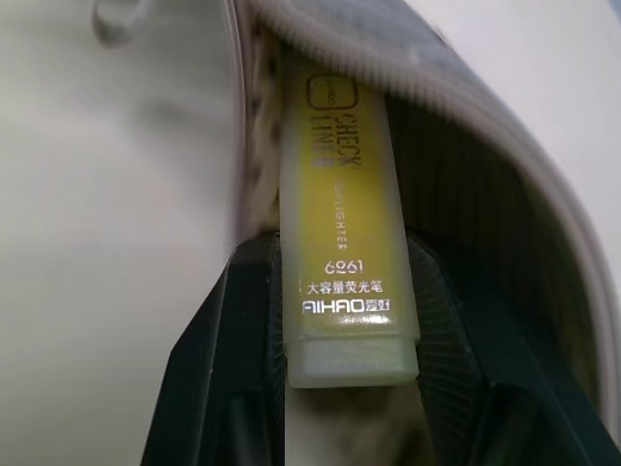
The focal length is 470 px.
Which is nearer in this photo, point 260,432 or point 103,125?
point 260,432

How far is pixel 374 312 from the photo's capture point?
79 mm

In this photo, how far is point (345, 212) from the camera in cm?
8.8

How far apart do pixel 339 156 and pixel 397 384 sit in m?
0.04

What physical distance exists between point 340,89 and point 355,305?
0.05 meters

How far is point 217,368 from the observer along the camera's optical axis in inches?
2.39

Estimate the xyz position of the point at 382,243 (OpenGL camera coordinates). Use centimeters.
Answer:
(1.3, -0.2, -8.6)

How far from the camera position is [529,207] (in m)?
0.09

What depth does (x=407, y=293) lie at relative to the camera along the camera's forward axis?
0.269ft

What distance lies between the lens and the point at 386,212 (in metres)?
0.09

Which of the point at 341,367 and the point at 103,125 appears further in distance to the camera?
the point at 103,125

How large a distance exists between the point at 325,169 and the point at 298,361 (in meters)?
0.04

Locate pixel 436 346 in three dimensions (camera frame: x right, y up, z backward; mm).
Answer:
(19, -17, -72)

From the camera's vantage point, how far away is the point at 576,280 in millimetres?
77

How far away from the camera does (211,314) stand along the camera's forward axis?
0.07 meters

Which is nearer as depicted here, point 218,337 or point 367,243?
point 218,337

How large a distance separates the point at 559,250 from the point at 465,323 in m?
0.03

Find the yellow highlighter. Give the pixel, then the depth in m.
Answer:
[341,209], 0.089 m
